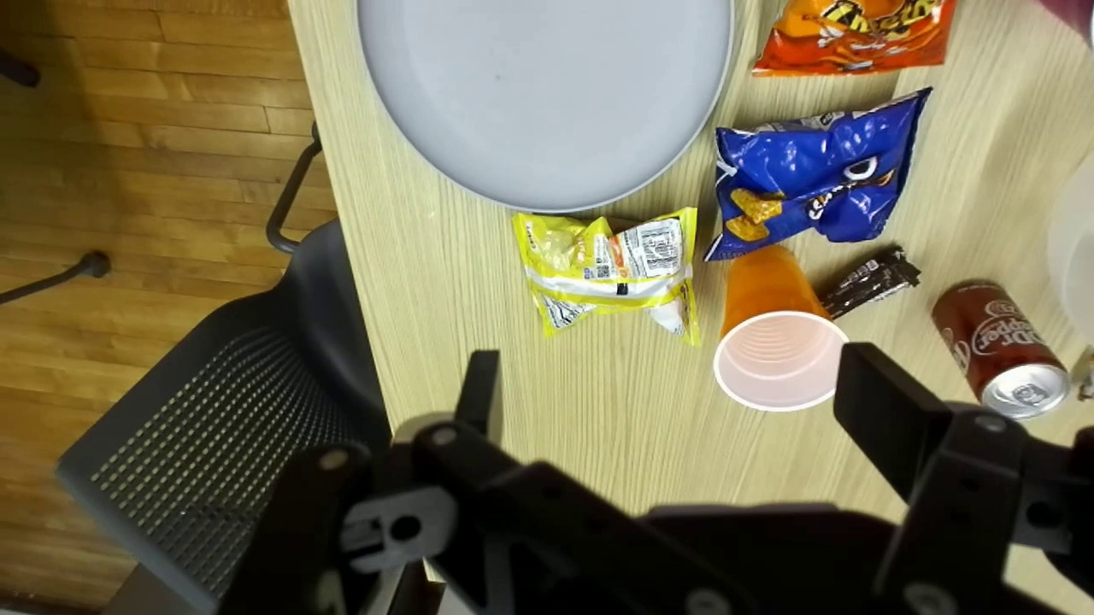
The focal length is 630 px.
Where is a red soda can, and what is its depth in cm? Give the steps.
Location: (996, 342)
Edges: (947, 287), (1044, 413)
Apparent size = √((1044 − 947)² + (413 − 287)²) = 159 px
Physical size ≈ 11.3 cm
Depth = focal length × physical size ÷ apparent size = 630 × 11.3 ÷ 159 = 44.8 cm
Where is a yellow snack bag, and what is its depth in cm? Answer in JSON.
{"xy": [611, 265], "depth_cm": 49.9}
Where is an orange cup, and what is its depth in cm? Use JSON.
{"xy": [773, 342], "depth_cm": 50.0}
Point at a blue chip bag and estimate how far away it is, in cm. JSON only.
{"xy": [820, 174], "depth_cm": 43.0}
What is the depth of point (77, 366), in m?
2.20
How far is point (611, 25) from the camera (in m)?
0.43
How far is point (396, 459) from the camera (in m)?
0.12
